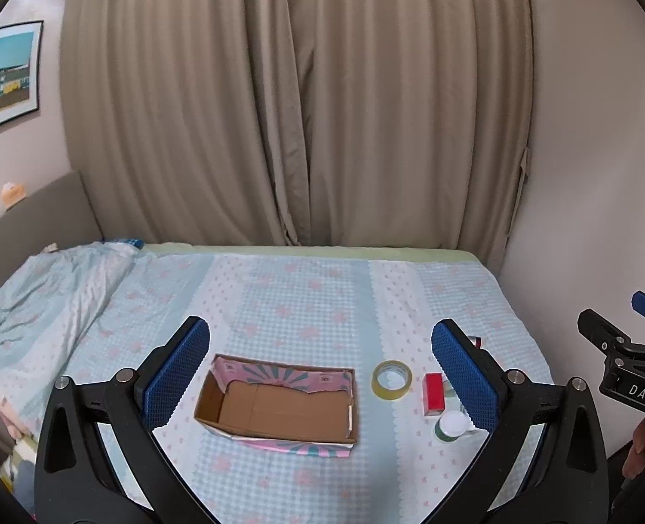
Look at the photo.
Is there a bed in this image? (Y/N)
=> Y.
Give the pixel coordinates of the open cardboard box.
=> (279, 407)
